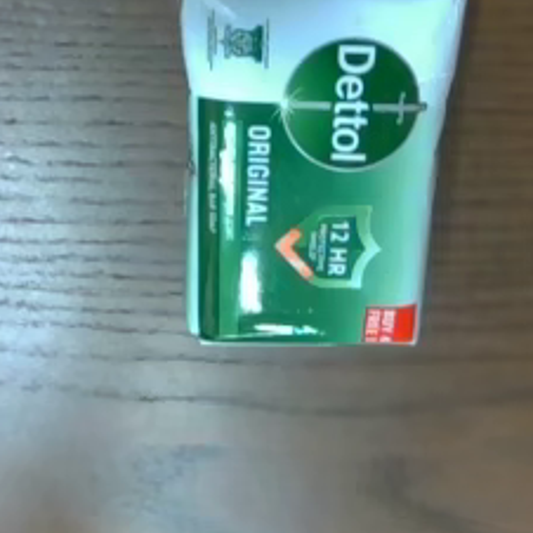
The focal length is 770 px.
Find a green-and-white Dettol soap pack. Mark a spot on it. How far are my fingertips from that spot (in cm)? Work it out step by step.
Where the fingertips would meet: pixel (271, 463), depth ~ 9.5 cm
Green-and-white Dettol soap pack: pixel (319, 34), depth ~ 14.9 cm
Ahead = object depth - fingertip depth = 14.9 - 9.5 = 5.4 cm
Right of the fingertips ~ 0.9 cm
Down from the fingertips ~ -6.4 cm
Total distance = sqrt(ahead**2 + right**2 + down**2) = sqrt(5.4**2 + 0.9**2 + (-6.4)**2) = 8.4 cm
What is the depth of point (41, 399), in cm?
21.9
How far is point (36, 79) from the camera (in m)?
0.180
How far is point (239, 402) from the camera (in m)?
0.222
